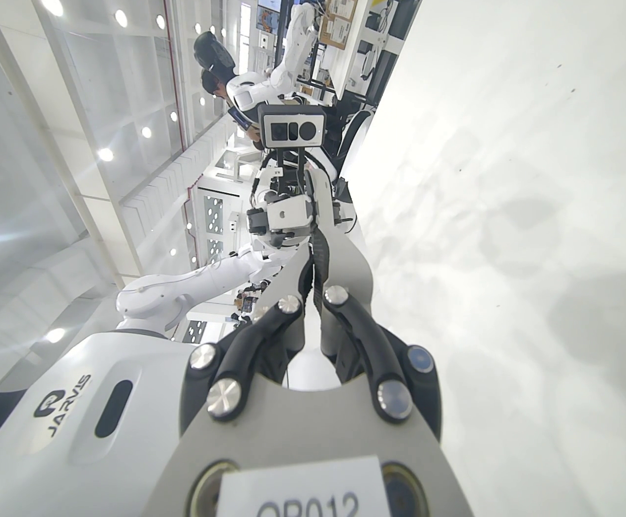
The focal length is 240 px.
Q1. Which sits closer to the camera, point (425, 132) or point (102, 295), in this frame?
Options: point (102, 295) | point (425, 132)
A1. point (425, 132)

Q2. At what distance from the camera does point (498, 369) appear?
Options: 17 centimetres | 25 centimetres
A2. 17 centimetres

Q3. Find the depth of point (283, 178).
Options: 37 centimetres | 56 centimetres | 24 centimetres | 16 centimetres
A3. 24 centimetres

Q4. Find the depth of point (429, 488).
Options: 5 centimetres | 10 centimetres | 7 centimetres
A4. 5 centimetres

